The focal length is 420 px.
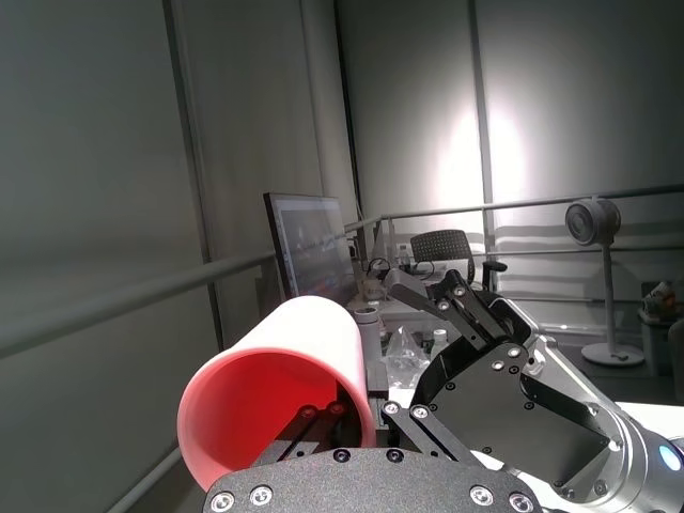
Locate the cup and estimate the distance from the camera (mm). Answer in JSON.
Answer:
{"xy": [280, 395], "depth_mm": 201}

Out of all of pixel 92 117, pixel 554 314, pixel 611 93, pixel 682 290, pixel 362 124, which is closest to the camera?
pixel 92 117

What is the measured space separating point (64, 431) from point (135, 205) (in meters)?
0.53

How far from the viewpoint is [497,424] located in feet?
0.71

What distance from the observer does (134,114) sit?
3.509 ft

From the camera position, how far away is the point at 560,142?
8.910 feet

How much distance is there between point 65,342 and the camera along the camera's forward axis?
2.718 feet

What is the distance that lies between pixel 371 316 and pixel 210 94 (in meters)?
0.93

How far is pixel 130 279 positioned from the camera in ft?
3.37

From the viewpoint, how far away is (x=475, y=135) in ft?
9.57

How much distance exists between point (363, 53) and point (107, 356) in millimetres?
2883

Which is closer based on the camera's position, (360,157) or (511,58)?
(511,58)

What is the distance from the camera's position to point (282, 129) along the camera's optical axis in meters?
2.02

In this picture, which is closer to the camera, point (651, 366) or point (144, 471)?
point (144, 471)

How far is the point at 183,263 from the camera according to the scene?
4.007 feet

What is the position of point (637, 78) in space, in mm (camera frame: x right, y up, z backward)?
(1793, 1063, -2486)

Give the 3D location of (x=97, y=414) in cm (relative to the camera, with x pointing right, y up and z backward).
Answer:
(-51.5, -33.9, -88.8)

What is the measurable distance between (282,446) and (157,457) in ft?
3.70
